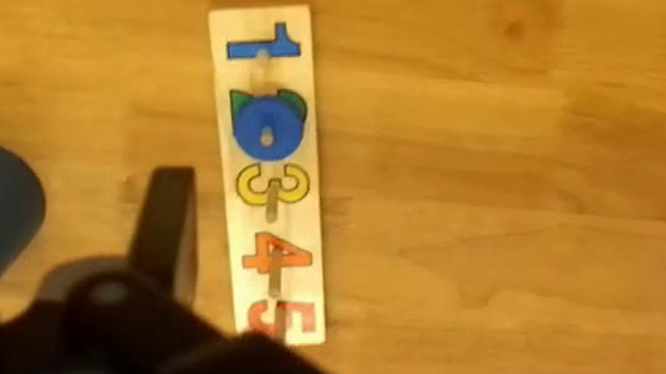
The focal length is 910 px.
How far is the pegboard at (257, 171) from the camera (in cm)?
52.7
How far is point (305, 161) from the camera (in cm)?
51.7
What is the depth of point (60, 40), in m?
0.500
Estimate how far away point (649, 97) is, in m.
0.506
